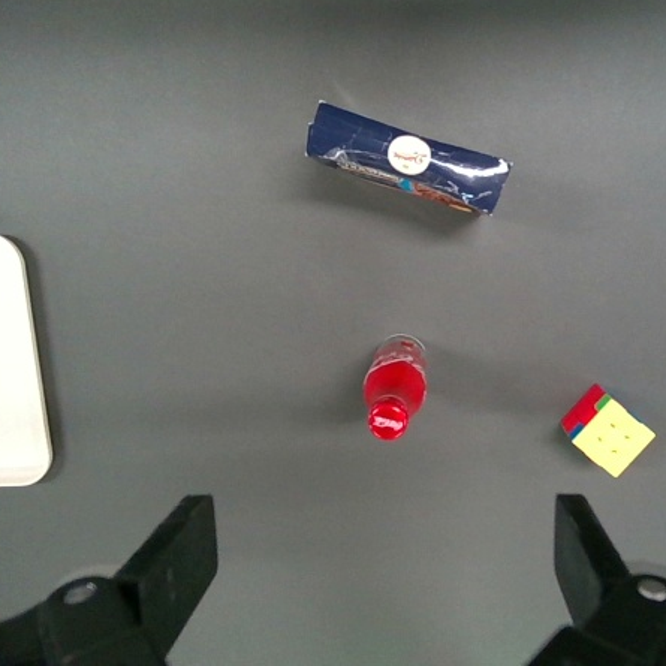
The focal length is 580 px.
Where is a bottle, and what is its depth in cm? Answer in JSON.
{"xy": [394, 389], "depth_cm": 43.7}
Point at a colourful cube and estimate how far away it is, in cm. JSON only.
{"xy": [603, 430], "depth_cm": 53.3}
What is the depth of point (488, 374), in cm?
58.5
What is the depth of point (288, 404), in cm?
59.4
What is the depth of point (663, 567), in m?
0.61
